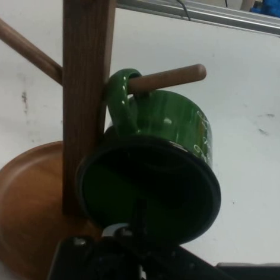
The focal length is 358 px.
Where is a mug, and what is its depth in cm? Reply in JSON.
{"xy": [148, 193], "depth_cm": 26.4}
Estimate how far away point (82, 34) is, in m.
0.180
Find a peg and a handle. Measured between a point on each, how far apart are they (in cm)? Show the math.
Peg: pixel (165, 79), depth ~ 20.5 cm
Handle: pixel (120, 98), depth ~ 20.5 cm
Difference in the image plane ~ 2.8 cm
Depth difference = 20.5 - 20.5 = 0.0 cm
Straight-line distance = sqrt(difference in the image plane**2 + depth difference**2) = sqrt(2.8**2 + 0.0**2) = 2.8 cm
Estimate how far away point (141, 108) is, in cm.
22.5
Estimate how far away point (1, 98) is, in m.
0.405
